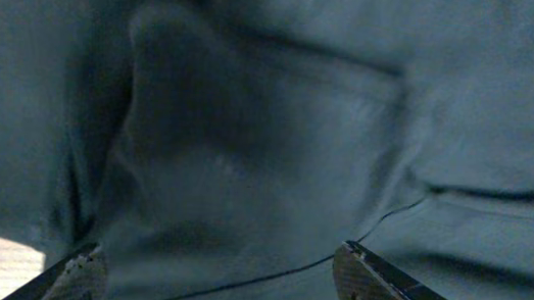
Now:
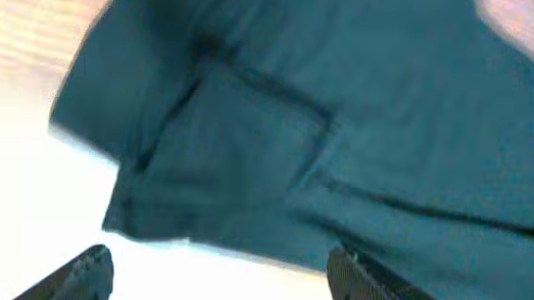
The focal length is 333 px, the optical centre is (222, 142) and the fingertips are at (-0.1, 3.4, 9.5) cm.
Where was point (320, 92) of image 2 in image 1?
[372, 37]
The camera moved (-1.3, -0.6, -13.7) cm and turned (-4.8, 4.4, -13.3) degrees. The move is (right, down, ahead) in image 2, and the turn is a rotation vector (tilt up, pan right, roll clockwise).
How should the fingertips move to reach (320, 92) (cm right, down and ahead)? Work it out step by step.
In image 1: (372, 37)
Lens distortion: small
Corrected for the turn = (372, 37) rotated by (4.8, -4.4, 13.3) degrees = (369, 44)
Parallax in x = 369 − 320 = 49 px
Pixels from centre = 369 − 222 = 147 px
Depth = (focal length × move right − pixels from centre × move ahead) ÷ parallax = (333 × (-1.3) − 147 × (-13.7)) ÷ 49 = (-432.9 − (-2013.9)) ÷ 49 = 1581 ÷ 49 = 32.3 cm
Right of the camera = (x − centre x) × depth ÷ focal length = (320 − 222) × 32.3 ÷ 333 = 9.5 cm
Down from the camera = (y − centre y) × depth ÷ focal length = (92 − 142) × 32.3 ÷ 333 = -4.8 cm
Offset = (right, down, depth) − fingertips = (9.5, -4.8, 32.3) − (-0.1, 3.4, 9.5) = (9.6, -8.2, 22.8) cm
Would closing now pinch that exact spot? no
